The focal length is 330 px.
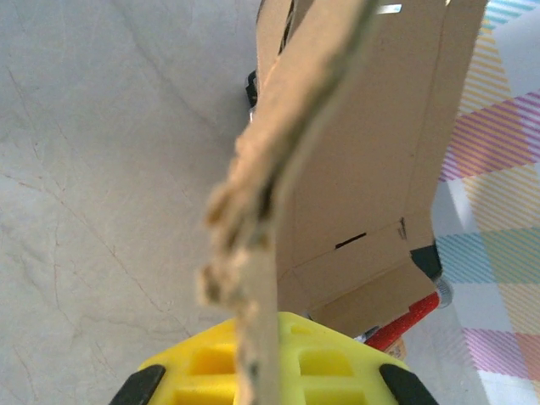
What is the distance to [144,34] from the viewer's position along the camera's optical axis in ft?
0.998

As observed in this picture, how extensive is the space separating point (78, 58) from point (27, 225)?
0.139 metres

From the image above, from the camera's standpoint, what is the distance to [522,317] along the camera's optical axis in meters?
0.507

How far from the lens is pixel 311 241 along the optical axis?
0.303 meters

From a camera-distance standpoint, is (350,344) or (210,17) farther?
(210,17)

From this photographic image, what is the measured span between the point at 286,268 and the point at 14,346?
20.4cm

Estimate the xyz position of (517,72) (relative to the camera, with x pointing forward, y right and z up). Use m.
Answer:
(0.406, 0.300, 0.158)

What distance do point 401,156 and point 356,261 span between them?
0.108 m

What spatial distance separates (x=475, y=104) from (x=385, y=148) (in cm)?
24.8

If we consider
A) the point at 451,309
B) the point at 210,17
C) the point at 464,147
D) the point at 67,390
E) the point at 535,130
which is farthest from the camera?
the point at 451,309

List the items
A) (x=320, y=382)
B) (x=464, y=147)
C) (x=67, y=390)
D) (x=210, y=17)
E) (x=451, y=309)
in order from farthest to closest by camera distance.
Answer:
(x=451, y=309)
(x=464, y=147)
(x=210, y=17)
(x=67, y=390)
(x=320, y=382)

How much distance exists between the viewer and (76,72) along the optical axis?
26.3 centimetres

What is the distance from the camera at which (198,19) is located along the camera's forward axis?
0.344 meters

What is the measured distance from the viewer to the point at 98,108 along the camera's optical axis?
10.59 inches

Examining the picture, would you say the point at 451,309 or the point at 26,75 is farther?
the point at 451,309

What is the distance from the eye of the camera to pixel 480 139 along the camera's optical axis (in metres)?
0.458

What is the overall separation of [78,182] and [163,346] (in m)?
0.147

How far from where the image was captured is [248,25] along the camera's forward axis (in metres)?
0.386

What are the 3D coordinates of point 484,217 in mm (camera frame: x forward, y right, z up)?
(492, 316, -23)

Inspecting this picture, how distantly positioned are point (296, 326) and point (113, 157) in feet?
0.792

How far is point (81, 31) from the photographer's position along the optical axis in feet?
0.886

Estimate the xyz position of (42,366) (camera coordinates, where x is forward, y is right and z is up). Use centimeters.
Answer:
(22.0, -15.3, -11.0)
